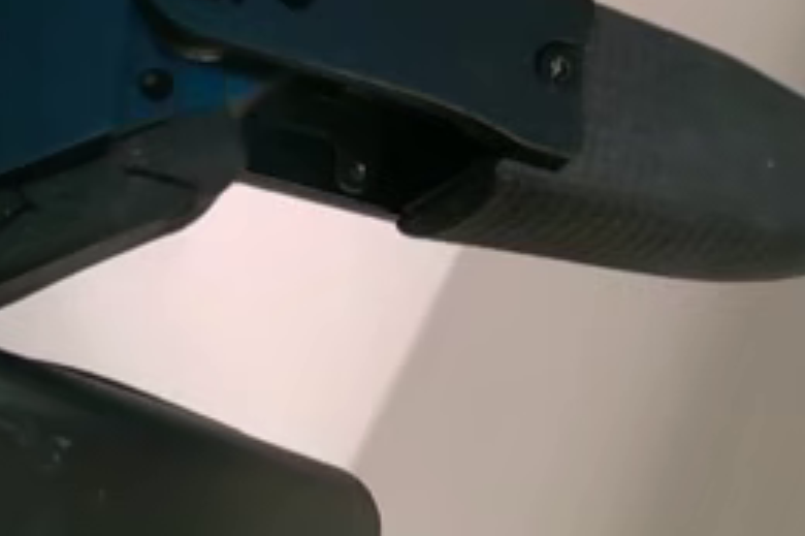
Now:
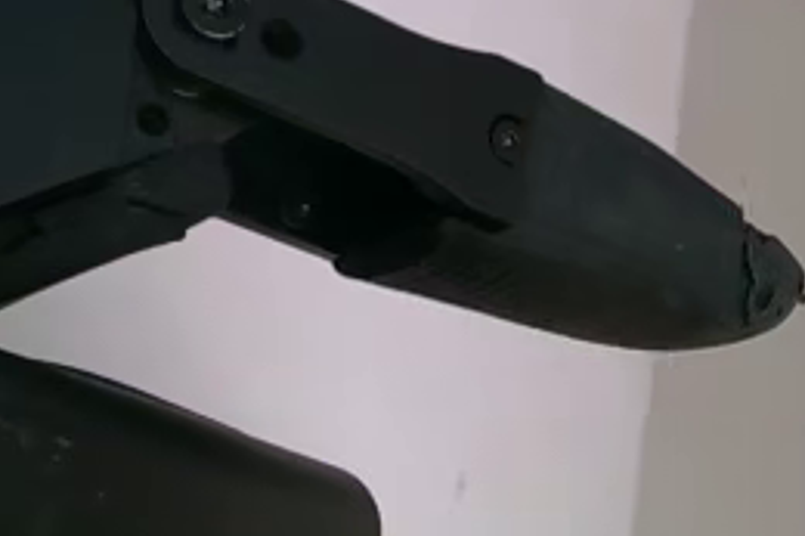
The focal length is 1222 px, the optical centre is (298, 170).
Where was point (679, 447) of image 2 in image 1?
[402, 445]
